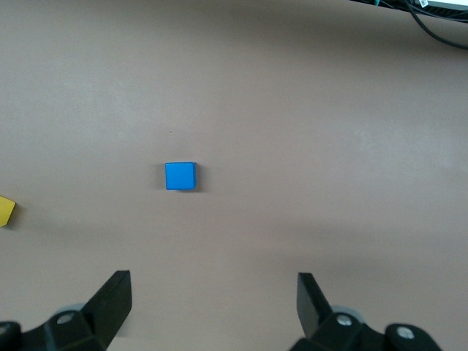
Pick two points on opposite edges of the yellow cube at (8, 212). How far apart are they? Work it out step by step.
Real span ~ 4.7 cm
Endpoints: (8, 199), (8, 223)
Span in pixels = 223 - 199 = 24 px
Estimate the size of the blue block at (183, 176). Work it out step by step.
Real span ~ 5.5 cm
Endpoints: (165, 176), (196, 176)
Span in pixels = 196 - 165 = 31 px
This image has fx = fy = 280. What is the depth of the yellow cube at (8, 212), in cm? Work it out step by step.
Distance from the camera = focal length * real span / span in pixels = 280 * 4.7 / 24 = 54.8 cm
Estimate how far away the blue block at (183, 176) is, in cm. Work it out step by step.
Distance from the camera = focal length * real span / span in pixels = 280 * 5.5 / 31 = 49.7 cm
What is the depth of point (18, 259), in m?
0.557
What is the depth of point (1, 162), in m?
0.541
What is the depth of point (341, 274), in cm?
58.8
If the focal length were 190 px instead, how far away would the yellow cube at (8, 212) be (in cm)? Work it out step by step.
Distance from the camera = focal length * real span / span in pixels = 190 * 4.7 / 24 = 37.2 cm
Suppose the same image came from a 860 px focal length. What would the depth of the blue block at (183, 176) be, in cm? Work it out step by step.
Distance from the camera = focal length * real span / span in pixels = 860 * 5.5 / 31 = 152.6 cm
